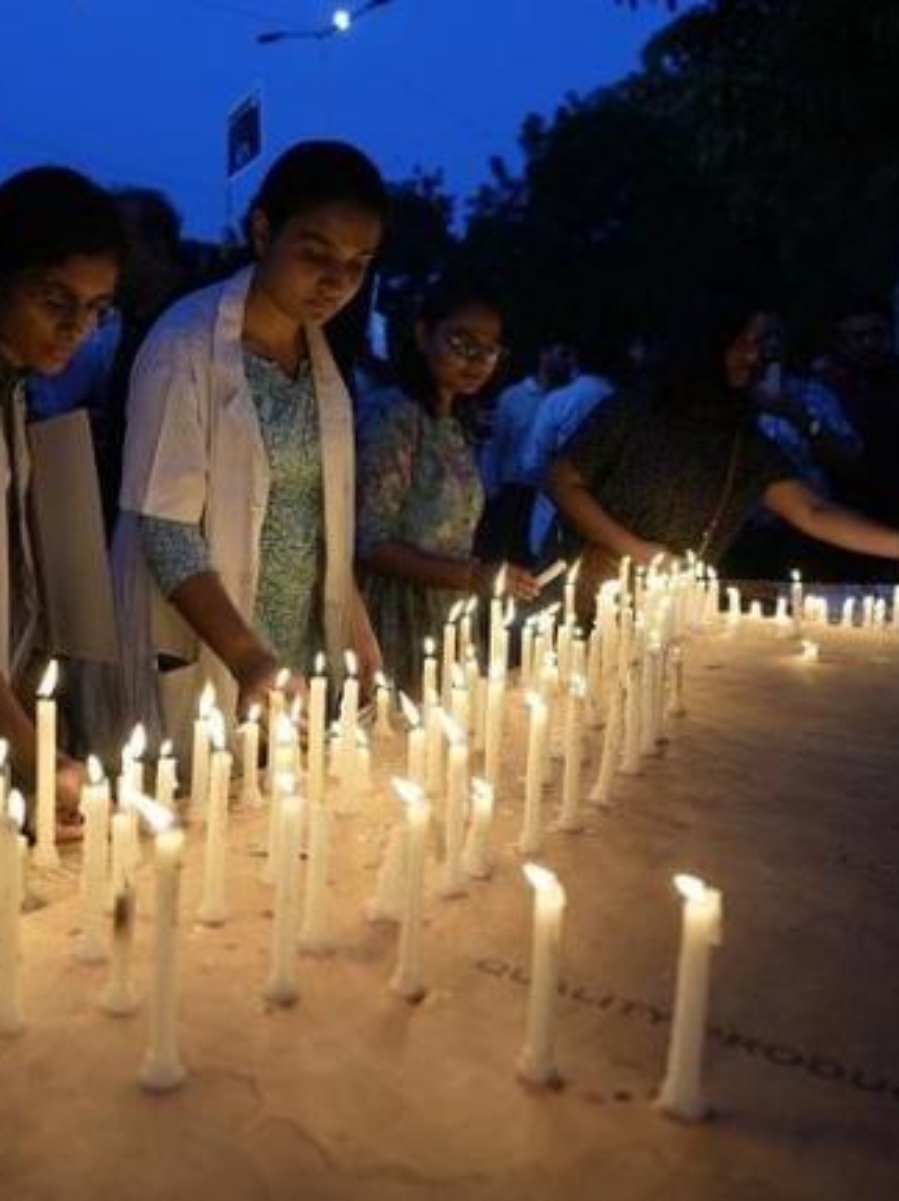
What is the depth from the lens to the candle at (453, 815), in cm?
203.7
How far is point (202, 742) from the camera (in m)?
2.330
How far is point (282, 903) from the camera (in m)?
1.654
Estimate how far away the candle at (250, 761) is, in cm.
246.9
